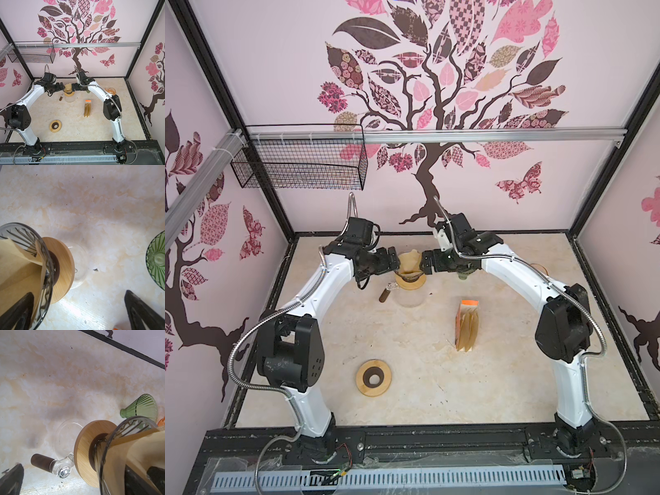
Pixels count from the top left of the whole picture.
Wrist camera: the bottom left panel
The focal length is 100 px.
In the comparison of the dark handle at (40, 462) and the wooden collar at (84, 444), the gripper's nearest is the wooden collar.
